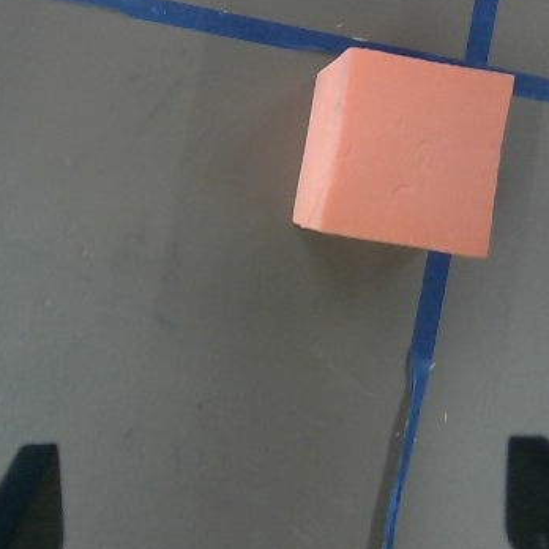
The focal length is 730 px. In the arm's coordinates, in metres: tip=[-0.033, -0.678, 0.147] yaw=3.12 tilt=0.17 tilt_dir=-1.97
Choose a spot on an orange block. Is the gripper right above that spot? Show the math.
Orange block: pixel (401, 160)
Spot straight below the gripper: (236, 355)
Error right in the image ≈ 0.052 m
Error up in the image ≈ 0.072 m
Image right, in the arm's axes = (cos(yaw), sin(yaw)) = (cos(3.12), sin(3.12)) = (-1.000, 0.022)
Image up, in the arm's axes = (-sin(yaw), cos(yaw)) = (-0.022, -1.000)
Move = error right × image right + error up × image up = 0.052 × (-1.000, 0.022) + 0.072 × (-0.022, -1.000) = (-0.054, -0.071) m
New position = tip + move = (-0.033, -0.678) + (-0.054, -0.071) = (-0.087, -0.749) m
Length of the move = √((-0.054)² + (-0.071)²) = 0.089 m
Lined up (within 0.02 m)? 0.089 ≥ 0.02, so no
